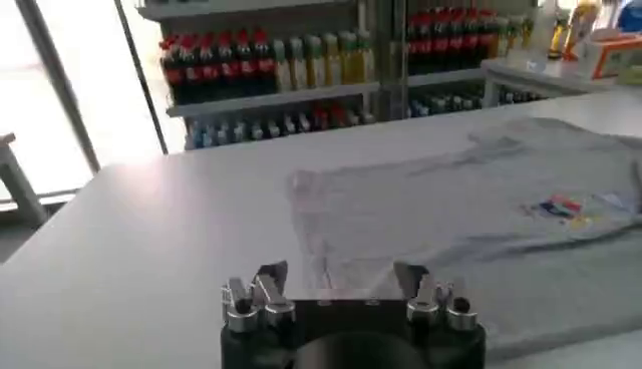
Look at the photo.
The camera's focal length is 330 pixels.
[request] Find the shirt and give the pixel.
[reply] <470, 217>
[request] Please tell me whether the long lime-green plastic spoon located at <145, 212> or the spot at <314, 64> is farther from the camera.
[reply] I'd need a view that shows the long lime-green plastic spoon, and this one doesn't.
